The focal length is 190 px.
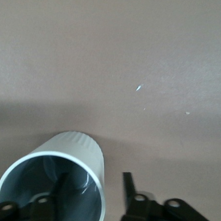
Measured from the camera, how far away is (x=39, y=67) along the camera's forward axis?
21.6 centimetres

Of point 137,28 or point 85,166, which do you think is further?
point 137,28

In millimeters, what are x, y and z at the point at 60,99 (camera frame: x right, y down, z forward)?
(-58, -12, 220)

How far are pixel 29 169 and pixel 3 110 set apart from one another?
0.266 ft

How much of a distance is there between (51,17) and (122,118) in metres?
0.139

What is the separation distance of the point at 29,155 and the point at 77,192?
8.6 cm

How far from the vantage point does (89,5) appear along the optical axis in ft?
0.697

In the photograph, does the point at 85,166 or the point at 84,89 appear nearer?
the point at 85,166

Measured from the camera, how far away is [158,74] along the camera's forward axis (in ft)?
0.721

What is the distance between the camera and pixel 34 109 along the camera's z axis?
22.0 cm

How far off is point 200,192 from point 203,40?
182mm

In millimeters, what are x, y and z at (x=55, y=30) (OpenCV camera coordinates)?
(-62, -90, 212)

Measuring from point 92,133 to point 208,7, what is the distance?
0.195 metres

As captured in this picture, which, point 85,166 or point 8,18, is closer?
point 85,166

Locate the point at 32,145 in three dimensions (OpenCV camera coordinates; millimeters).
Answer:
(-93, 42, 224)

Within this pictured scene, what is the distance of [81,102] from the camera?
0.221 m

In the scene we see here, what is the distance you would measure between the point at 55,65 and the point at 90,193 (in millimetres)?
146

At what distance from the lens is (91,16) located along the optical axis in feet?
0.701

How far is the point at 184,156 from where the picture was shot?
0.746ft

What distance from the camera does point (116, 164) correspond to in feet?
0.746

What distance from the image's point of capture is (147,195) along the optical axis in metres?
0.225
